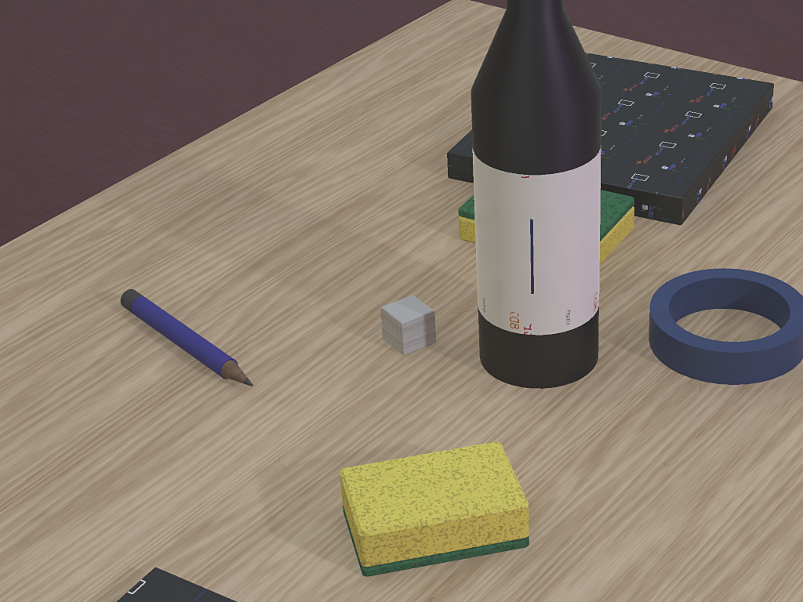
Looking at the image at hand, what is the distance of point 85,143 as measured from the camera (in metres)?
3.15

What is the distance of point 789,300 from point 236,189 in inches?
17.37

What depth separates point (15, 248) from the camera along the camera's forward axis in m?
1.25

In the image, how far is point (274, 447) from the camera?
102.4 centimetres

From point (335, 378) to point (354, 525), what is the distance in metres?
0.18

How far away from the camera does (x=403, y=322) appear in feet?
3.57

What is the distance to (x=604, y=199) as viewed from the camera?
1210mm

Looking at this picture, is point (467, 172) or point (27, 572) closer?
point (27, 572)

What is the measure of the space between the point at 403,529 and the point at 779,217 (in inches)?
17.95

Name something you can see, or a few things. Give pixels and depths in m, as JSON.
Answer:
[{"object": "sponge", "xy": [434, 509], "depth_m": 0.918}, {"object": "marker", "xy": [183, 336], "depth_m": 1.110}]

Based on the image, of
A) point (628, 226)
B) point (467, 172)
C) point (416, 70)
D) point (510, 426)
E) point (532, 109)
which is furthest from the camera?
point (416, 70)

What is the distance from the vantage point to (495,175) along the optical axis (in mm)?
994

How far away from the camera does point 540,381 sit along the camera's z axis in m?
1.06

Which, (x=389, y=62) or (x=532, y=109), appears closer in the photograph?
(x=532, y=109)

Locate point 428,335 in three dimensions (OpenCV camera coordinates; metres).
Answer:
(0.018, 0.022, 1.105)

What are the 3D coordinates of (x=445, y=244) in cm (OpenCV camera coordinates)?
(3.2, -4.1, 122.0)

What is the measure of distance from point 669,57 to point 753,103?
0.15 m

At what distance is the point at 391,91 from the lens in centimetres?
144.2
